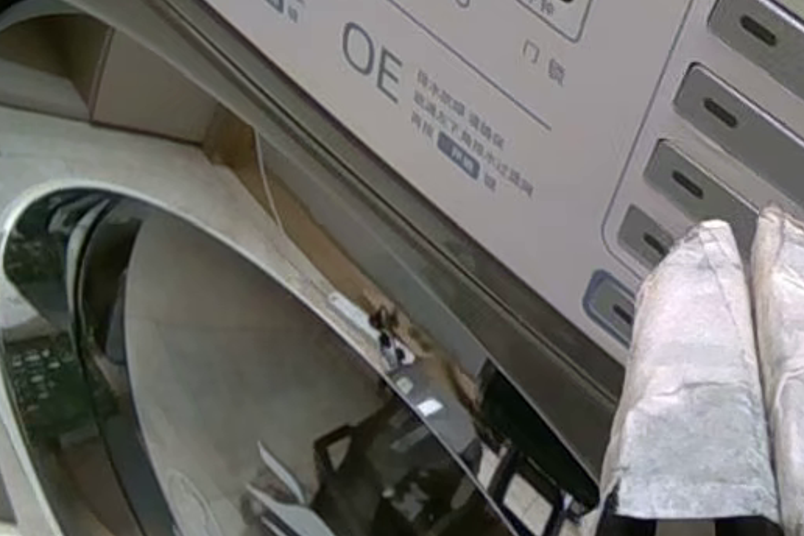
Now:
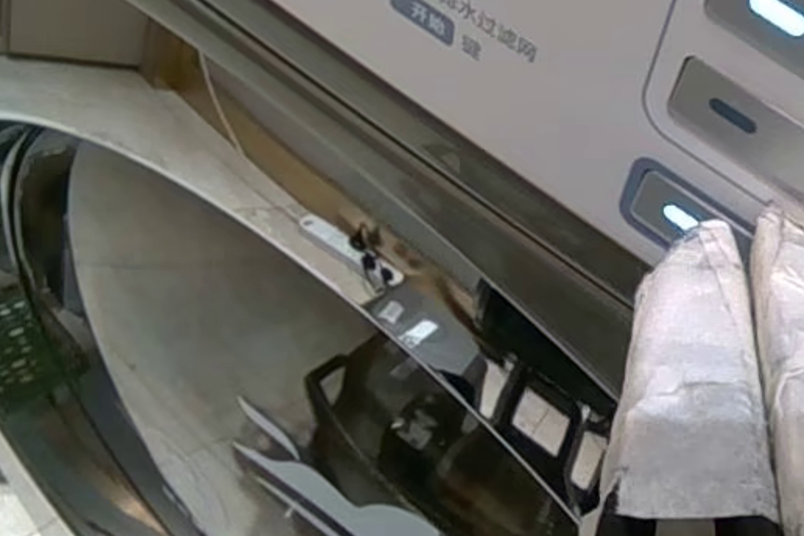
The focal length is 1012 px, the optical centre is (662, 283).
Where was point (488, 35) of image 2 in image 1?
[502, 175]
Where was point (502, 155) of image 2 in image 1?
[504, 258]
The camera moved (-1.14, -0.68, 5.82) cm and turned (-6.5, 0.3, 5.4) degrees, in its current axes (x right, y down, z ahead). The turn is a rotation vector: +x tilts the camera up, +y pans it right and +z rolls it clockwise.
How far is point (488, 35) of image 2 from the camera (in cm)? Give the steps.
In image 1: (502, 175)
Lens distortion: small
With the camera's turn undone = (502, 175) rotated by (6.5, -0.3, -5.4) degrees = (479, 73)
Shift in y = 73 - 35 = 38 px
Pixels from centre = 73 - 283 = -210 px
Depth = (focal length * move down - pixels from centre * move ahead) / shift = (1012 * (-0.68) - (-210) * 5.82) / 38 = (-688.16 - (-1222.2)) / 38 = 534.04 / 38 = 14.1 cm
